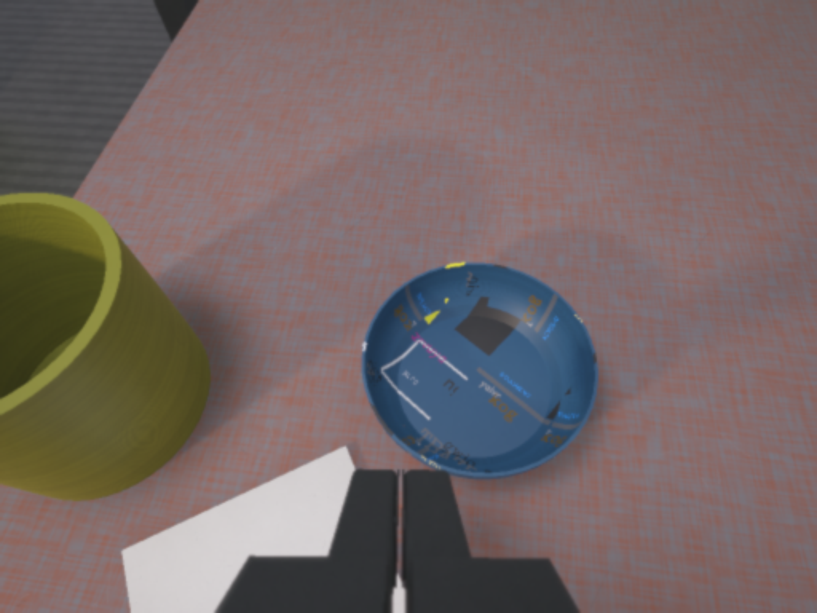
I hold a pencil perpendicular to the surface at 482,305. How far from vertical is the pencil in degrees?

46 deg

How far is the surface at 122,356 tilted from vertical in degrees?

0 deg

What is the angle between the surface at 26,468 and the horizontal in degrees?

90 deg

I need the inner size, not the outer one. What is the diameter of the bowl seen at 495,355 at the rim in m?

0.093 metres

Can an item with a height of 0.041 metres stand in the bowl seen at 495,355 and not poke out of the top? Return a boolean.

false

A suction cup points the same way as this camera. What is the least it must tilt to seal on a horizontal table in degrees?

32 deg

